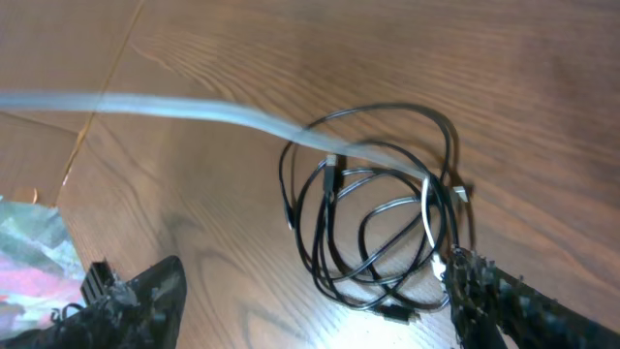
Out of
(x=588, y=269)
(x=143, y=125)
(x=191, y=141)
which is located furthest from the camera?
(x=143, y=125)

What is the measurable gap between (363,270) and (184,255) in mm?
289

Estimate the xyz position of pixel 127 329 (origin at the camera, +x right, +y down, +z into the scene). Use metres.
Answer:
(-0.041, 0.035, 0.071)

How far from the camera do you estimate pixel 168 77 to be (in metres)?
0.613

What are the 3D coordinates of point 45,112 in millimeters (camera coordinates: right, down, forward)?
(-626, -144, 744)

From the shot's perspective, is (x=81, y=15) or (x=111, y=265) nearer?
(x=111, y=265)

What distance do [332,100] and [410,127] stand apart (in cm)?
10.2

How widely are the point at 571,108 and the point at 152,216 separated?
0.568 m

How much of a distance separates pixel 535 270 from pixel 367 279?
5.25 inches

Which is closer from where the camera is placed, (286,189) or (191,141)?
(286,189)

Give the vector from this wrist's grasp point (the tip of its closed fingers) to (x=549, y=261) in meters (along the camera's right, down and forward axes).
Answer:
(0.175, 0.028, 0.129)

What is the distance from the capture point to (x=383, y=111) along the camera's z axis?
1.072ft

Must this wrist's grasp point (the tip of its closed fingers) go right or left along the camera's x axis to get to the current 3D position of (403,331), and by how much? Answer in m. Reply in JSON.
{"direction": "right", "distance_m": 0.084}

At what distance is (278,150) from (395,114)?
15.3 centimetres

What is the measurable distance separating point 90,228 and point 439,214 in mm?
709

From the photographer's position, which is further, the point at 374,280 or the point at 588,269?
the point at 374,280

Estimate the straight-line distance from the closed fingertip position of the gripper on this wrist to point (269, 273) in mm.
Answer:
287

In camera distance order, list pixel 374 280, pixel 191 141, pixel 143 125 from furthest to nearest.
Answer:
pixel 143 125 > pixel 191 141 > pixel 374 280

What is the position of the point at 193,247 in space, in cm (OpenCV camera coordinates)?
(-16.6, 10.9, 45.7)

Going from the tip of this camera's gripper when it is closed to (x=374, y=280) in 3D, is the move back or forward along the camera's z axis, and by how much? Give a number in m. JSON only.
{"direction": "forward", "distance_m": 0.198}

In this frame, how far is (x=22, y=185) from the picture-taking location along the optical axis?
0.775 metres

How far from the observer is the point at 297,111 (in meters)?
0.395

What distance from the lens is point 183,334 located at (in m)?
0.430

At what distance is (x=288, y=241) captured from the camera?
360 millimetres

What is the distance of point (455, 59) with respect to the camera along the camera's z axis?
0.294 meters

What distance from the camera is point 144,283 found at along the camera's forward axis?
77 millimetres

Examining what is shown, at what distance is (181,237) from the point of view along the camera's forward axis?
1.568 feet
